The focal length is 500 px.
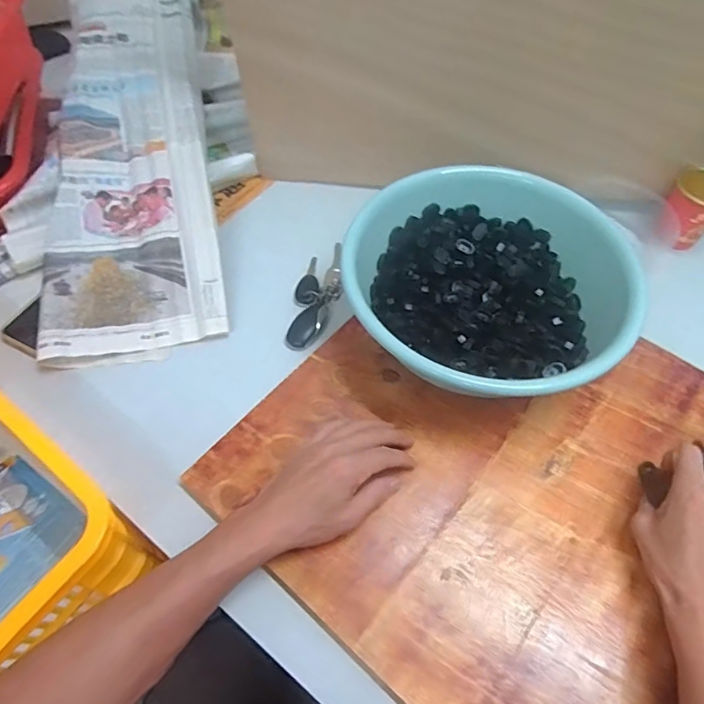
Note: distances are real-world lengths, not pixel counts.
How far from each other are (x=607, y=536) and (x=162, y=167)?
646 millimetres

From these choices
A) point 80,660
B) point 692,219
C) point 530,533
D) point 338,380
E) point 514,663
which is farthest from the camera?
point 692,219

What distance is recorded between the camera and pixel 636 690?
1.310ft

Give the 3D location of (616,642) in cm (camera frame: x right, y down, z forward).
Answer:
(21.7, 23.9, 41.4)

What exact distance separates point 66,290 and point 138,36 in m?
0.394

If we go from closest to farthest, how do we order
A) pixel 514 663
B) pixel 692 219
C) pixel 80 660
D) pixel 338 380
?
pixel 80 660
pixel 514 663
pixel 338 380
pixel 692 219

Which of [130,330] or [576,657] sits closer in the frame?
[576,657]

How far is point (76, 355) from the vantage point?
56.4 centimetres

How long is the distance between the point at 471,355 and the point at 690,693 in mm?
317

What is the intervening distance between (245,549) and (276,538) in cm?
2.6

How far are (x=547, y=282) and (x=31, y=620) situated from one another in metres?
0.595

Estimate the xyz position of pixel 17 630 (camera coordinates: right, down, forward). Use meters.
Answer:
(-0.251, 0.209, 0.378)

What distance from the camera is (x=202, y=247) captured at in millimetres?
625

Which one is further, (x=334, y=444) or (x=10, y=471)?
(x=10, y=471)

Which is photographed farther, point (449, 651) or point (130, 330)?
point (130, 330)

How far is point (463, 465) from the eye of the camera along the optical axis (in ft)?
1.639

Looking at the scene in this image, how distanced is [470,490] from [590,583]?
0.408 feet

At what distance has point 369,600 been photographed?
1.427 feet

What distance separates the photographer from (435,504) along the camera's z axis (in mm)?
476

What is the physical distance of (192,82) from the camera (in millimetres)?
701

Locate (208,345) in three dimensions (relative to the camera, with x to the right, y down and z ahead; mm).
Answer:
(-168, -8, 589)

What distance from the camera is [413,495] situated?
0.483 meters

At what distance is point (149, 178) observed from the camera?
64.3 centimetres
